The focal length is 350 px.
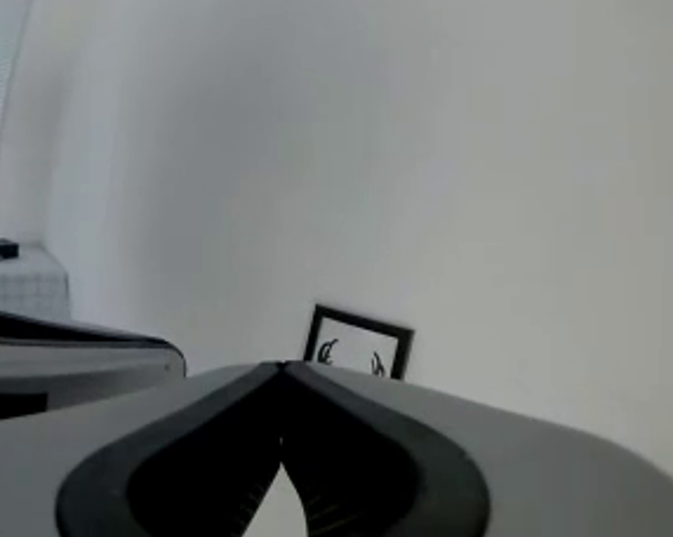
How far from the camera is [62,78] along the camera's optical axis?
1419 millimetres

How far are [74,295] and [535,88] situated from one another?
160.3 cm

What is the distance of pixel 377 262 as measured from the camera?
51.2 centimetres

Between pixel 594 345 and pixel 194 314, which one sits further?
pixel 194 314

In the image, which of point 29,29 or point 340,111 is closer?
point 340,111

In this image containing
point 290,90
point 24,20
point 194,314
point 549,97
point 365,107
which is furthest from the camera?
point 24,20

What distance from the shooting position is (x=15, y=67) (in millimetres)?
1223

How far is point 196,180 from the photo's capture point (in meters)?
0.73

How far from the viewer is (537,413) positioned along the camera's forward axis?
0.41 meters

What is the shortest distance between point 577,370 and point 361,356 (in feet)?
0.89

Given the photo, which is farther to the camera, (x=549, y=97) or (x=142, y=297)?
(x=142, y=297)

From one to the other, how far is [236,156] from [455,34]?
45.1 cm

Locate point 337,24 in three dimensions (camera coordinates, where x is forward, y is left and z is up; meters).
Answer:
(0.503, -0.013, 0.400)

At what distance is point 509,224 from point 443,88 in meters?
0.20

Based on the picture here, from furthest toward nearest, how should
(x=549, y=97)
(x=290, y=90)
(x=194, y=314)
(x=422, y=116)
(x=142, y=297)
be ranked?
1. (x=142, y=297)
2. (x=194, y=314)
3. (x=290, y=90)
4. (x=422, y=116)
5. (x=549, y=97)

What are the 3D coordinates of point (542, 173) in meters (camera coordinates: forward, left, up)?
(0.383, -0.242, 0.101)

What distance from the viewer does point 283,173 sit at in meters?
0.59

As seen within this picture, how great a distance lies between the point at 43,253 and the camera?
1455 mm

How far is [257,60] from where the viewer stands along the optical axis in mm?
606

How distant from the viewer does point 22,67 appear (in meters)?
1.25

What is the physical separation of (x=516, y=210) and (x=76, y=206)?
4.987ft

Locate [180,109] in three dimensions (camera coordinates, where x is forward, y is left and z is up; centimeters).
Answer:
(76.2, 38.6, 38.6)

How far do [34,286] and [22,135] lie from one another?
909 millimetres
